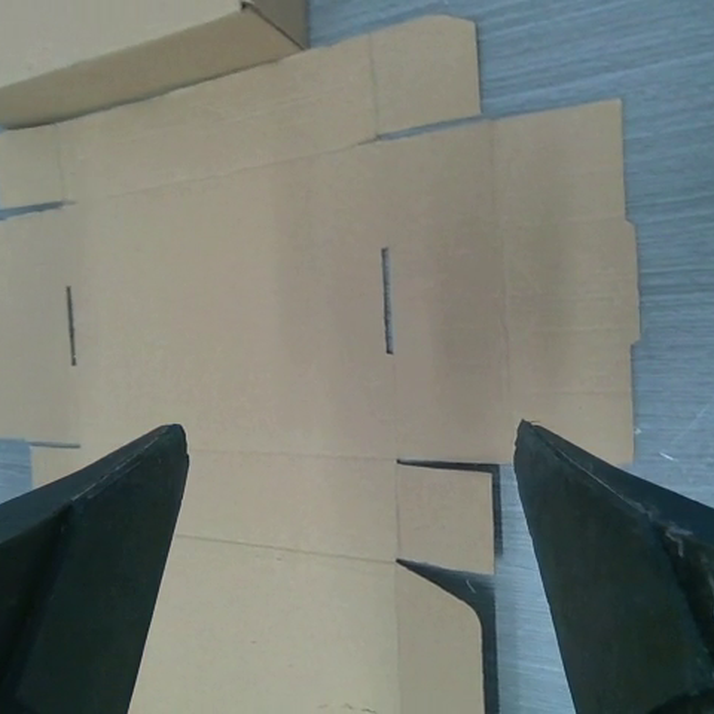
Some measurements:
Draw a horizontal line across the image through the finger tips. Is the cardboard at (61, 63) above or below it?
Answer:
above
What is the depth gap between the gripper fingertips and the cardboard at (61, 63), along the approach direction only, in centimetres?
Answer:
27.5 centimetres
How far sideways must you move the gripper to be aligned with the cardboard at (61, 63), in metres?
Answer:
0.171 metres left
